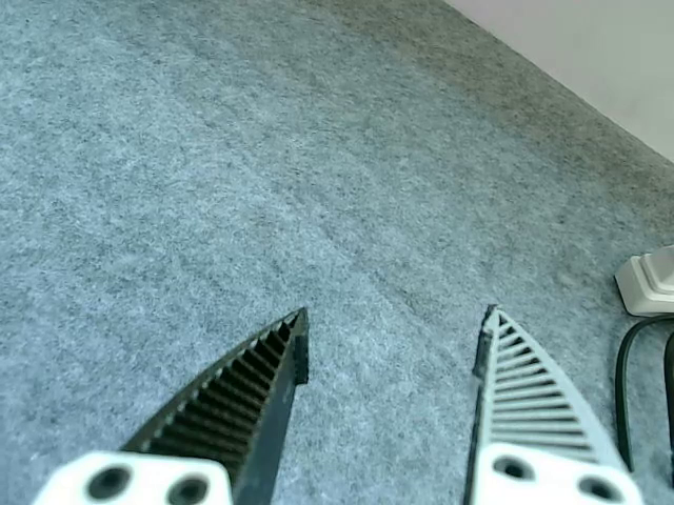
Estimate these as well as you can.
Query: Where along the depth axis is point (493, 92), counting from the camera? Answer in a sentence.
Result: It's about 389 millimeters away.
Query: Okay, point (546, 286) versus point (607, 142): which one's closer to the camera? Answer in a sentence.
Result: The nearer one is point (546, 286).
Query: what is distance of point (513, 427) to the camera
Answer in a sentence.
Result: I'd say 84 millimeters.
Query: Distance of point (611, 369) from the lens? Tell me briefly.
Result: About 239 millimeters.
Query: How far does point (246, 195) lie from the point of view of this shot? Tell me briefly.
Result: 252 millimeters from the camera.
